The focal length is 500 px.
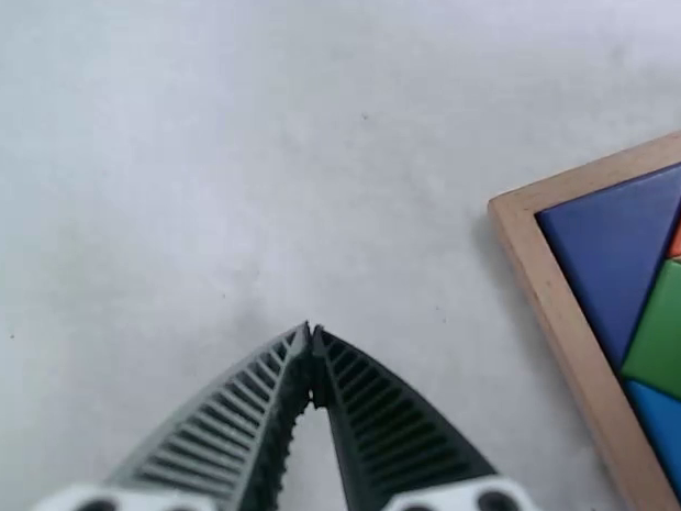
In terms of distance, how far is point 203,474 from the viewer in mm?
87

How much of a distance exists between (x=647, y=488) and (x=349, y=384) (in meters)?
0.08

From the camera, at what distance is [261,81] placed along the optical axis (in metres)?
0.17

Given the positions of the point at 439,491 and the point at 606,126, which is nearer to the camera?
the point at 439,491

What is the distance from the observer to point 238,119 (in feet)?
0.56

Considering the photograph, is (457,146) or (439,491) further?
(457,146)

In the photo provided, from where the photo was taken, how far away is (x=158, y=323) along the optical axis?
0.524 feet

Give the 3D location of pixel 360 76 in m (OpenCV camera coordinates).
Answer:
(0.007, -0.060, 0.167)

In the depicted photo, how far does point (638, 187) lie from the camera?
0.14 metres

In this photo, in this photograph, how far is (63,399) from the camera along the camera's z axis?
15.9 cm

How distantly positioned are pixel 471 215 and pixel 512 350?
41 millimetres

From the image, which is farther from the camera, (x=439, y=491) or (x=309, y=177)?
(x=309, y=177)

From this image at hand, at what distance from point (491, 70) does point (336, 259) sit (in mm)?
78

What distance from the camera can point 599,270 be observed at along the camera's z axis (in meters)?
0.14

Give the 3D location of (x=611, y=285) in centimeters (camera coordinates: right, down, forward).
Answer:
(7.2, 0.8, 13.6)

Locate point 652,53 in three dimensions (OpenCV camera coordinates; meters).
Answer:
(0.096, -0.062, 0.155)

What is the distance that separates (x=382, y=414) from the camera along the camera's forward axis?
103 mm

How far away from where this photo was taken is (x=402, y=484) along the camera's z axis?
0.09 meters

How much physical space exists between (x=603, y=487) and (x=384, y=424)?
0.08 meters
